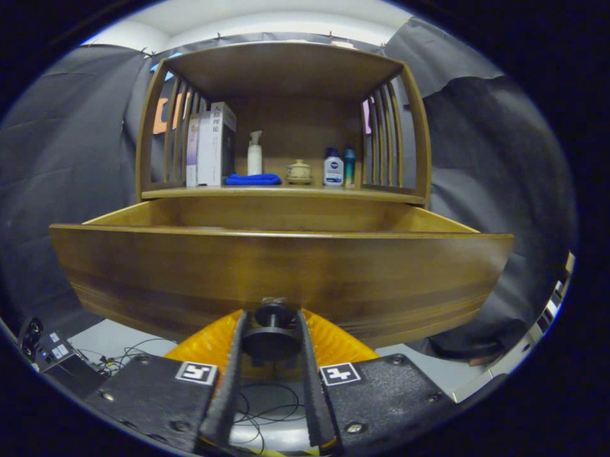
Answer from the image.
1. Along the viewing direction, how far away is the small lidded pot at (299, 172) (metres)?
0.579
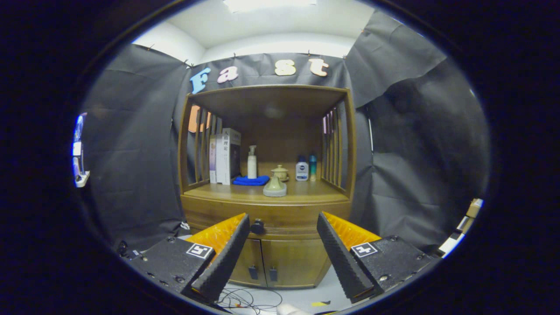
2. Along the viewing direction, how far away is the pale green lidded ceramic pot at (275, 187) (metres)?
0.432
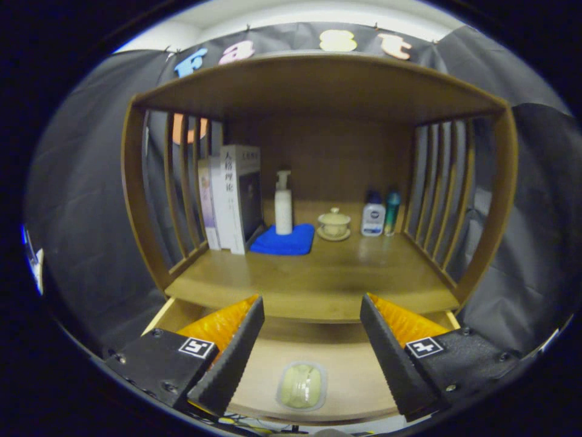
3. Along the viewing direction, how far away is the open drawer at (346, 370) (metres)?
0.243
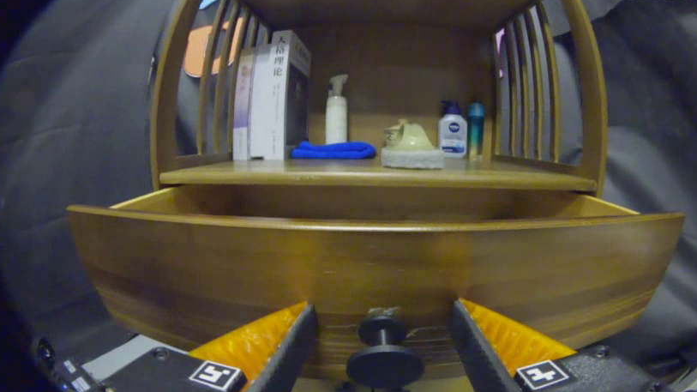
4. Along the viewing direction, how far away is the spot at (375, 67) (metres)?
0.567
